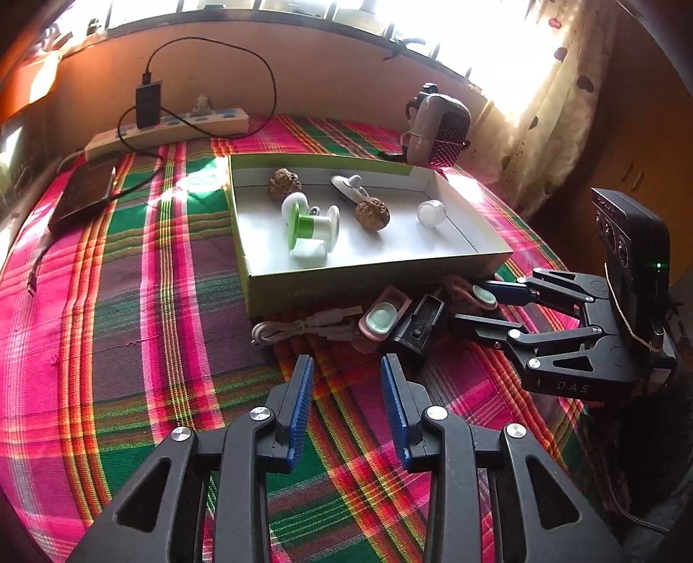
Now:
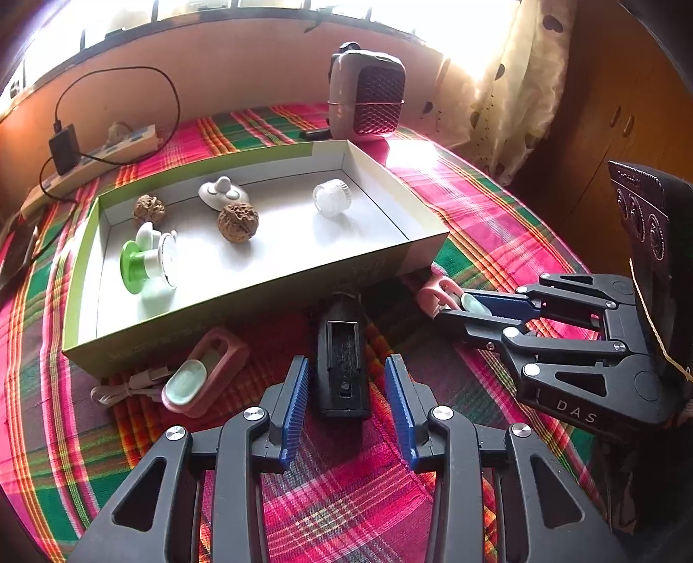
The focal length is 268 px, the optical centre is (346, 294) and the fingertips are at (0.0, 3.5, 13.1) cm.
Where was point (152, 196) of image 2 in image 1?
[292, 172]
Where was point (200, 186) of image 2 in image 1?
[332, 177]
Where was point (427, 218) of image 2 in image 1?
[496, 240]
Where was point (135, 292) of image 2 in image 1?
[291, 248]
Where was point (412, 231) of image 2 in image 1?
[482, 247]
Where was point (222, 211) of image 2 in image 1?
[363, 202]
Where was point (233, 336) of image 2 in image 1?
[404, 293]
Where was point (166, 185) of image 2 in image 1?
[292, 166]
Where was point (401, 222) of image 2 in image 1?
[473, 240]
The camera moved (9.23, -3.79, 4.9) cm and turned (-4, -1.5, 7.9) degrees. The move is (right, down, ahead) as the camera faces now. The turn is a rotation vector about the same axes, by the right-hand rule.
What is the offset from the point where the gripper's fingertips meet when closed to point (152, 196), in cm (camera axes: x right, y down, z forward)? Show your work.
Match in image 1: (292, 172)
Lens distortion: too large to triangulate
Estimated depth ≈ 17.1 cm
Right of the camera ≈ -16.3 cm
Down from the camera ≈ -8.3 cm
Offset = (right, down, depth) - fingertips = (-16.3, -8.3, 17.1) - (0.0, 3.5, 13.1) = (-16.3, -11.8, 4.0) cm
Between the fingers? no
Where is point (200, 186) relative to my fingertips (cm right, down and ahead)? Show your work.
Match in image 1: (332, 177)
Lens distortion: too large to triangulate
Estimated depth ≈ 19.2 cm
Right of the camera ≈ -12.5 cm
Down from the camera ≈ -9.3 cm
Offset = (right, down, depth) - fingertips = (-12.5, -9.3, 19.2) - (0.0, 3.5, 13.1) = (-12.5, -12.8, 6.1) cm
Between the fingers? no
